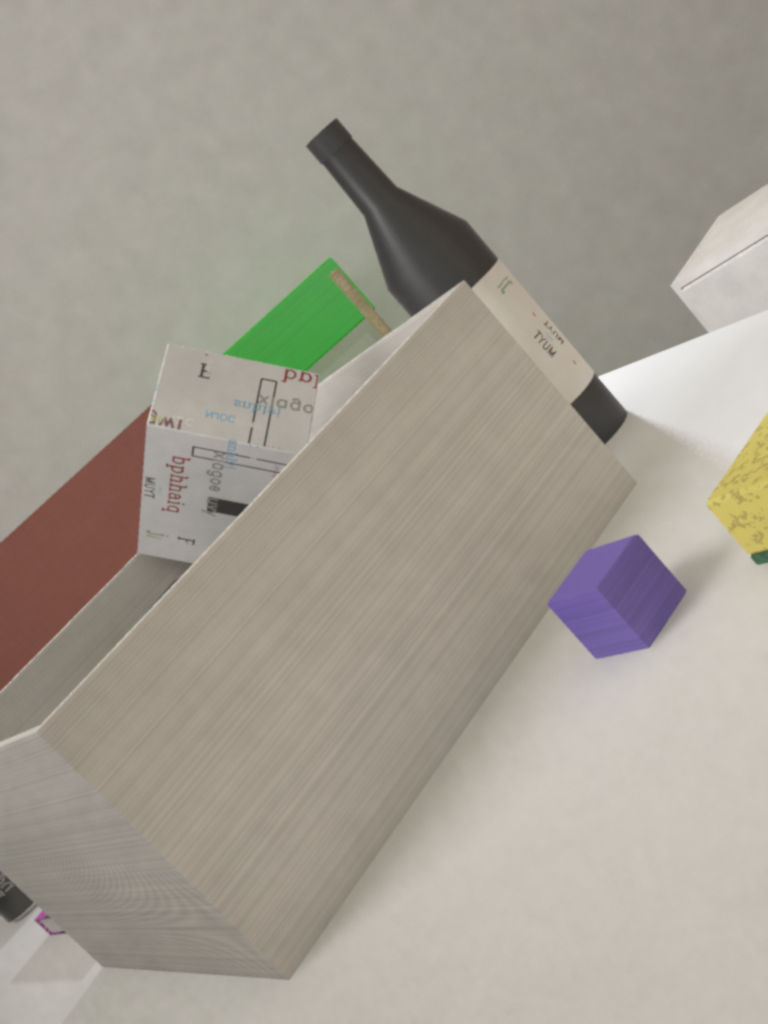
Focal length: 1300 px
Input: Depth-wise, point (58,583) or point (577,178): which comes first?
Output: point (58,583)
Input: Pick the farther one: the box located at (216,445) or the cube located at (617,597).
Output: the box
Input: How far is point (577,178) away from the box located at (216,445)? No need to be exact.
Output: ~111 inches
Input: Point (64,622) — depth? No need to be exact.
Output: ~73 inches
Input: Tell me how far into the scene point (479,502) sits, measured from the camera. No need to be exact.
Output: ~30 inches
Input: camera to point (245,966) distance pls
No need to be exact.
Output: ~25 inches
Input: Any idea how far point (278,501) is from the cube located at (617,597)? No need to be exact.
Output: ~7 inches
Input: Find the distance between point (204,90) and point (58,583). No need to be exact.
Output: ~73 inches
